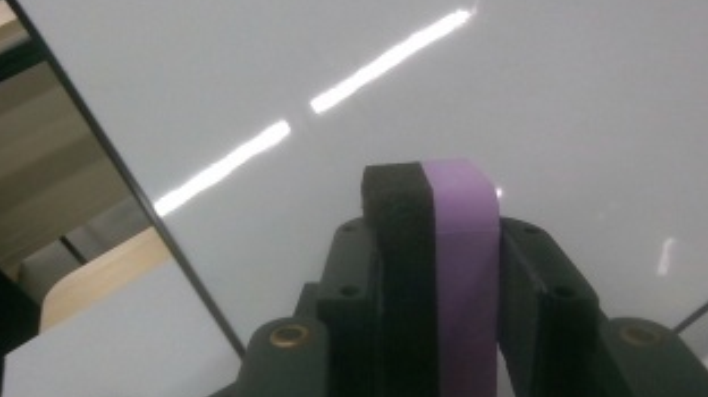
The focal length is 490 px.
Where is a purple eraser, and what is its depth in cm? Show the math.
Pixel: (466, 196)
Endpoints: (440, 331), (496, 327)
Apparent span = √((496 - 440)² + (331 - 327)²) = 56 px
True span ≈ 1.1 cm
Distance from the camera = focal length · true span / apparent span = 490 · 1.1 / 56 = 9.6 cm
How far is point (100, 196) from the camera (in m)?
1.253
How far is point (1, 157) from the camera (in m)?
1.133
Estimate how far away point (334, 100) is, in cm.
18.1
